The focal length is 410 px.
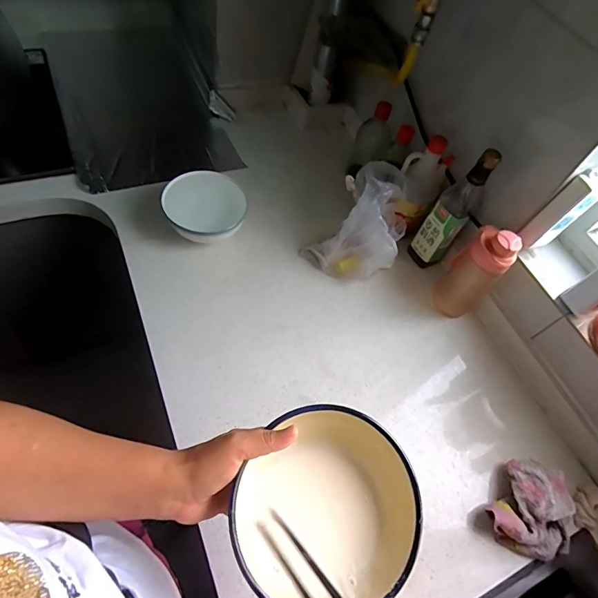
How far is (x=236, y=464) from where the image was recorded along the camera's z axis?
37.5cm

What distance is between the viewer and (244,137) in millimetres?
1213

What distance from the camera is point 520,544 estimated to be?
2.000 ft

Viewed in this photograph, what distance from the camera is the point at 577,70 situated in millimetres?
687

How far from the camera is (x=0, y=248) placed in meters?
1.074

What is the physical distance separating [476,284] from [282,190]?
1.719 ft

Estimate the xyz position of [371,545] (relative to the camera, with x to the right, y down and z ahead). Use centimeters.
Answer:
(7.4, 25.2, 42.1)

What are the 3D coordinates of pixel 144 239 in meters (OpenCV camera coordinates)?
(-0.343, -0.131, 0.911)

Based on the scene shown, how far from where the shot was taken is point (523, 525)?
23.97 inches

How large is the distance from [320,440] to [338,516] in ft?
0.260

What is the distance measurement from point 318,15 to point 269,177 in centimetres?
41.2

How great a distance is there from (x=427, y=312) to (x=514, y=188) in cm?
29.0

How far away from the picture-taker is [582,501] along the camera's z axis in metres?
0.667

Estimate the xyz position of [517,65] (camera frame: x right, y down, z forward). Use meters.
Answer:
(0.387, -0.413, 0.727)

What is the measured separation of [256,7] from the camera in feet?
3.668

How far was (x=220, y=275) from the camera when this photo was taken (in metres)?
0.852

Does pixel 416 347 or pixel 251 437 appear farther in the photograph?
pixel 416 347

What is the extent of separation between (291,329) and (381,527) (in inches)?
15.84

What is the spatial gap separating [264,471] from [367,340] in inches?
15.81

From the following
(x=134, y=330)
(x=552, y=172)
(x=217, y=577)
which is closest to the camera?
(x=217, y=577)

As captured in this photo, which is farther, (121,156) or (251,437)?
(121,156)

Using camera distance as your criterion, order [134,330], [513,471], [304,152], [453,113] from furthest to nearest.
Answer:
1. [134,330]
2. [304,152]
3. [453,113]
4. [513,471]

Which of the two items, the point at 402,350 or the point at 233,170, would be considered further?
the point at 233,170
